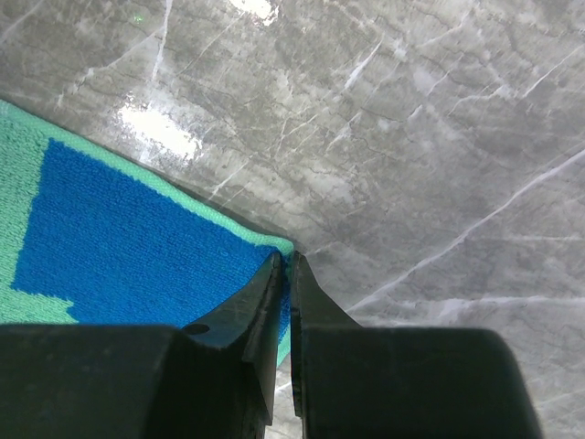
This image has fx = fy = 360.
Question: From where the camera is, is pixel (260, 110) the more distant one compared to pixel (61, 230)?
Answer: No

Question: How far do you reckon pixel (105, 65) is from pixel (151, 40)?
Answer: Around 1.9 cm

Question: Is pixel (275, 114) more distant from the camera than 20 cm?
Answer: No

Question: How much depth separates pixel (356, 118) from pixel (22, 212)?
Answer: Around 2.6 cm

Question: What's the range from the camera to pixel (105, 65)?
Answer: Around 12.4 cm

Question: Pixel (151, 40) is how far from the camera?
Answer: Around 12.0 cm

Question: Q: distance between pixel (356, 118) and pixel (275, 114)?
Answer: Around 2.9 cm

